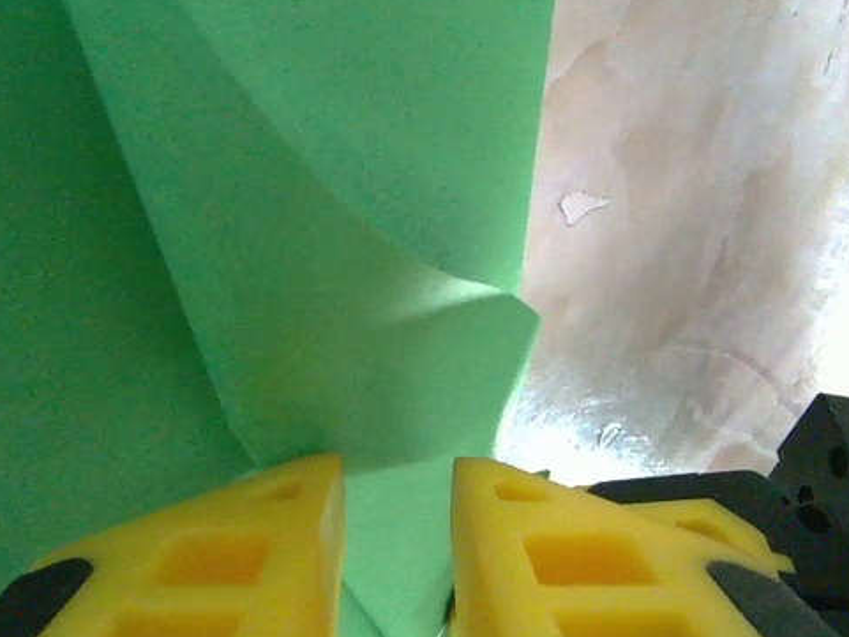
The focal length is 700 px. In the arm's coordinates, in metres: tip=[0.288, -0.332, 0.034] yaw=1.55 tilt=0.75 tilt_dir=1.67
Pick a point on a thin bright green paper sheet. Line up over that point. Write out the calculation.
Thin bright green paper sheet: at (320, 73)
Where the gripper would land: (360, 460)
Error right in the image ≈ 0.000 m
Error up in the image ≈ 0.054 m
Image right, in the arm's axes = (cos(yaw), sin(yaw)) = (cos(1.55), sin(1.55)) = (0.021, 1.000)
Image up, in the arm's axes = (-sin(yaw), cos(yaw)) = (-1.000, 0.021)
Move = error right × image right + error up × image up = 0.000 × (0.021, 1.000) + 0.054 × (-1.000, 0.021) = (-0.054, 0.001) m
New position = tip + move = (0.288, -0.332) + (-0.054, 0.001) = (0.234, -0.331) m
Length of the move = √((-0.054)² + 0.001²) = 0.054 m
Lined up already (within 0.02 m)? 0.054 ≥ 0.02, so no
